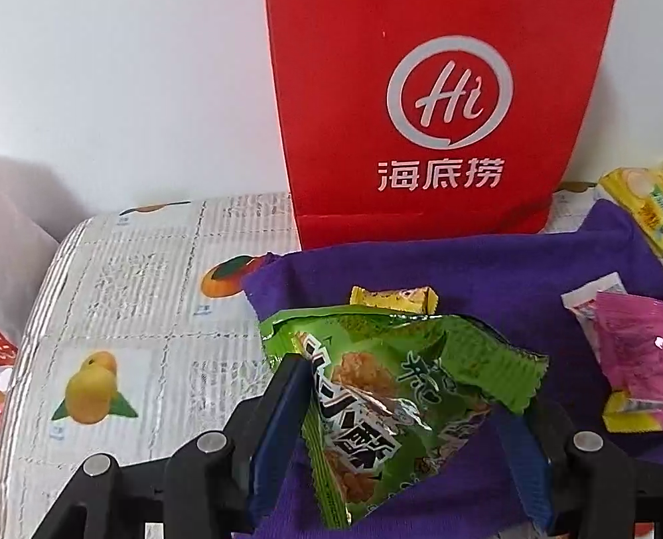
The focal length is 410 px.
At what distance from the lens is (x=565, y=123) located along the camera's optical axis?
251 millimetres

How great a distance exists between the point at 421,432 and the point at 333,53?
209 millimetres

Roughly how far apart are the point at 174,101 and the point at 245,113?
74mm

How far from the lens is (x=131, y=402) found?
0.901 ft

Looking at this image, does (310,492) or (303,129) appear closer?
(310,492)

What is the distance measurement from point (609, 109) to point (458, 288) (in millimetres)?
291

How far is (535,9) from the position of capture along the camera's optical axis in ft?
0.615

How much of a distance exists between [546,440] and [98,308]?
373 mm

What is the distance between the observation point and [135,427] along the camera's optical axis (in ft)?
0.857

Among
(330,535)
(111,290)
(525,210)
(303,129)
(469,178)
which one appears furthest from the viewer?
(111,290)

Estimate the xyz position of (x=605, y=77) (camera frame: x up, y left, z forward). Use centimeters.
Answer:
(20.9, -28.7, 33.0)

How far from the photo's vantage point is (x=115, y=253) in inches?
15.02

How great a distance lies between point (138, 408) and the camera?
27.1 centimetres

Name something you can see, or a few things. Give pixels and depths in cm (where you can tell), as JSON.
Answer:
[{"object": "tall red paper bag", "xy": [439, 77], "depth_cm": 22.8}, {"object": "fruit-print cover", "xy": [127, 303], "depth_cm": 33.9}, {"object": "small yellow candy", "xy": [395, 298]}, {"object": "purple cloth", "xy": [472, 277], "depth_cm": 32.0}, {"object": "pink packet", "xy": [651, 363], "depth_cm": 21.3}, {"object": "green snack bag", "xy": [399, 389], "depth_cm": 9.9}]

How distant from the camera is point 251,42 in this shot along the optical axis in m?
0.316

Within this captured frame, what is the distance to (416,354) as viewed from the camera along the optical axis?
0.098 meters

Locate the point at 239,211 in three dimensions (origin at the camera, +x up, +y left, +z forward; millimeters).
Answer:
(59, 96, 412)

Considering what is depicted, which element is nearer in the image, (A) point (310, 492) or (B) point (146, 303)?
(A) point (310, 492)
